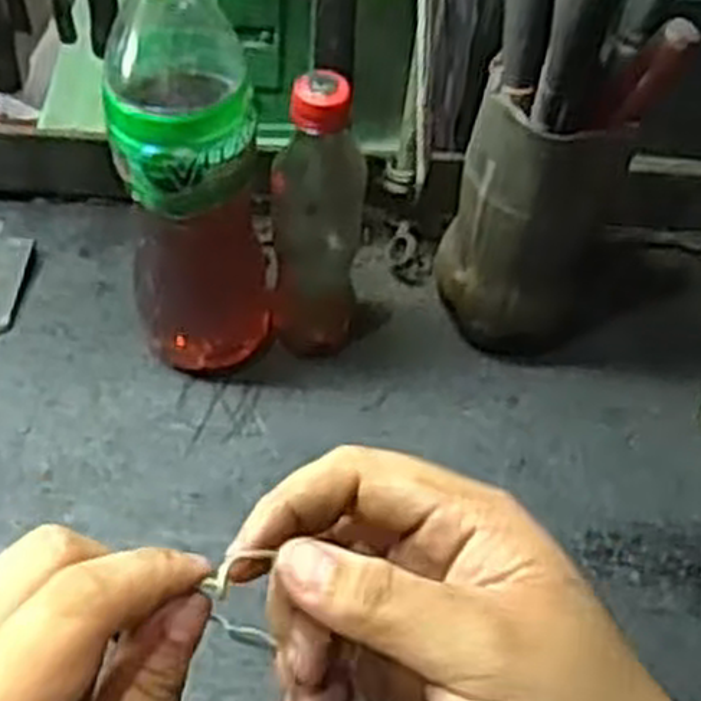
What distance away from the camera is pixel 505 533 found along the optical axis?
284 millimetres

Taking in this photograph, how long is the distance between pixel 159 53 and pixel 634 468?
14.50 inches

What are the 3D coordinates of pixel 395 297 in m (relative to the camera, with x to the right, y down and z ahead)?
(0.029, -0.035, 0.754)

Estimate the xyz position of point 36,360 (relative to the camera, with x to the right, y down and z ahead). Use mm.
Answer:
(-200, 7, 709)

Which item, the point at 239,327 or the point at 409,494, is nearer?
the point at 409,494

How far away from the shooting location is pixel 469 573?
28.3 cm

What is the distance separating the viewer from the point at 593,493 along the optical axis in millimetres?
674

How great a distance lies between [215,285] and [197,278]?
0.52 inches

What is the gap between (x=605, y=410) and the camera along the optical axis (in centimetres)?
71.0

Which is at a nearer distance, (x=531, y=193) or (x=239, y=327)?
(x=531, y=193)

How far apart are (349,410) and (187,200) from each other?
17.8 centimetres

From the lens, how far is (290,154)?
620 mm

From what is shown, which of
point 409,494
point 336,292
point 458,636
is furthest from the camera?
point 336,292

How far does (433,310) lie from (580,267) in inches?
3.99

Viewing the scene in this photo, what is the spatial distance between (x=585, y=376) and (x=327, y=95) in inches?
10.25

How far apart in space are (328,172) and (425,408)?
0.168 metres

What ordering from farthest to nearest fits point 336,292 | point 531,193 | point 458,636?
point 336,292 > point 531,193 > point 458,636

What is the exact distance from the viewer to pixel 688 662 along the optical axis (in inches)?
23.81

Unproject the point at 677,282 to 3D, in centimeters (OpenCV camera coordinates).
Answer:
(22.5, -4.6, 78.8)

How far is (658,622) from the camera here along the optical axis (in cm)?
61.9

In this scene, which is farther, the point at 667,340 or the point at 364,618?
the point at 667,340

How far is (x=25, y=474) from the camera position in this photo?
0.656m

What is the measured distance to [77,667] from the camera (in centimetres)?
24.3
